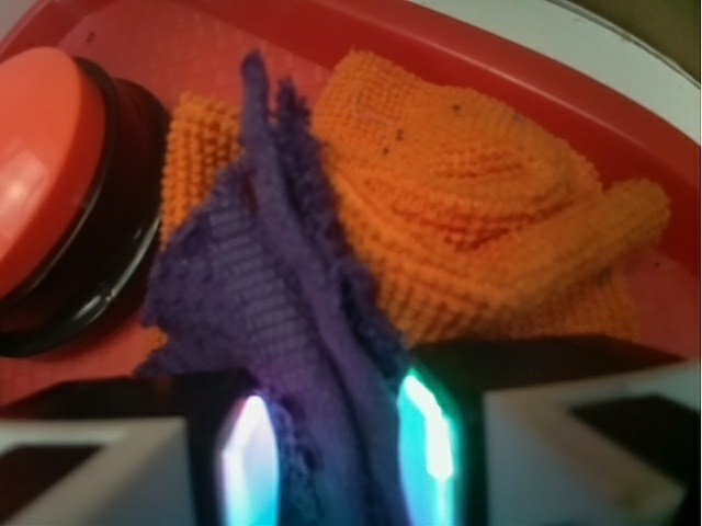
Judging by eye, the spot at <83, 193> is 7.8 cm from the camera.
Between the spot at <680, 236> and the spot at <626, 29>, the one more in the foreground is the spot at <680, 236>.
Measured from the camera, the spot at <535, 60> is 7.5 cm away.
Between the spot at <188, 44> and the spot at <669, 262>, the object deeper in the scene is the spot at <188, 44>.
